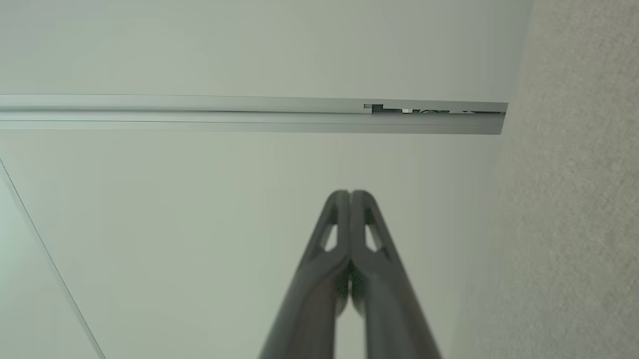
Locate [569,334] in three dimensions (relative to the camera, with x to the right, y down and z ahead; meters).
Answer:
(0.160, 0.100, 0.230)

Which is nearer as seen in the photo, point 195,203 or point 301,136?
point 301,136

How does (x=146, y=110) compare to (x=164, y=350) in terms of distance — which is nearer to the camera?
(x=146, y=110)

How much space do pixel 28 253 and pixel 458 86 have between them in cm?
107.3

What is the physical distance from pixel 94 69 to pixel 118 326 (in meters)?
0.76

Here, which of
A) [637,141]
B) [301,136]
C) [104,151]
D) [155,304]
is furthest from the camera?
[155,304]

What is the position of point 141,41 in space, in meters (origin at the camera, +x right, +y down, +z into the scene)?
(-0.304, -0.237, 0.680)

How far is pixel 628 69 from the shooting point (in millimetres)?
180

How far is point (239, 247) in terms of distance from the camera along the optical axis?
91.4 cm

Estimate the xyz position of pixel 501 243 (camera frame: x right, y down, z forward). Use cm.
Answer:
(17.7, 6.2, 35.7)

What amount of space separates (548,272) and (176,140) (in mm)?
698

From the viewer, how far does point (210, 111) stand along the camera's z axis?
73.8 centimetres

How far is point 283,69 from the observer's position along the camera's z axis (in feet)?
2.20

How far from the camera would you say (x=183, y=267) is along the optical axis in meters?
0.97

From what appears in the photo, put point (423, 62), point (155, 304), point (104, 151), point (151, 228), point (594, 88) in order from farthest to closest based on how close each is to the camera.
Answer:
point (155, 304)
point (151, 228)
point (104, 151)
point (423, 62)
point (594, 88)

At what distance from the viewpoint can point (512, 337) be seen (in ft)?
1.05

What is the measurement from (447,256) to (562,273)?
64.9 centimetres

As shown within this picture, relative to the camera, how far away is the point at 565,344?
0.23 metres

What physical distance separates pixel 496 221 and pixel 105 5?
0.69 m

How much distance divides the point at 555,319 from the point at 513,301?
0.07 metres

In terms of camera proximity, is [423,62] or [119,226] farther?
[119,226]

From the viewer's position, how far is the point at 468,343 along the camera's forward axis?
1.533 feet

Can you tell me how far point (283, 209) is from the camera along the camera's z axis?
83.8cm
